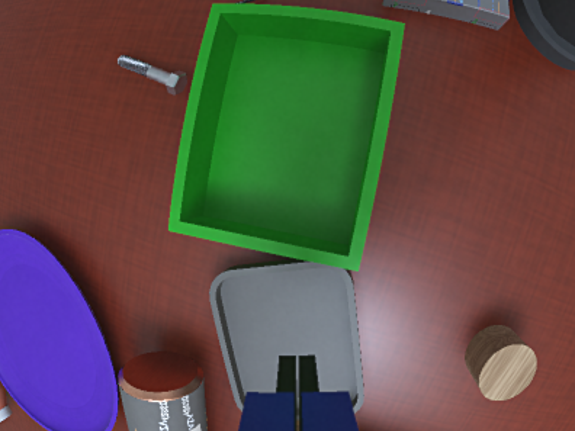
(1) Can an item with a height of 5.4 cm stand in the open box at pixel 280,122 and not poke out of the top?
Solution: Nope
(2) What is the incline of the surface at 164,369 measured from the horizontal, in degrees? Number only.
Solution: 90
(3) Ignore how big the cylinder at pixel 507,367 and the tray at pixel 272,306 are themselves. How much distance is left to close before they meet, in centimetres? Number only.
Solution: 8.0
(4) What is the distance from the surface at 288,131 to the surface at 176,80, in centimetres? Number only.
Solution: 8.8
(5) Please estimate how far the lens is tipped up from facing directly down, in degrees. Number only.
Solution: 11
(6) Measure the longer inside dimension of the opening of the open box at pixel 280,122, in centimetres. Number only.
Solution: 12.9
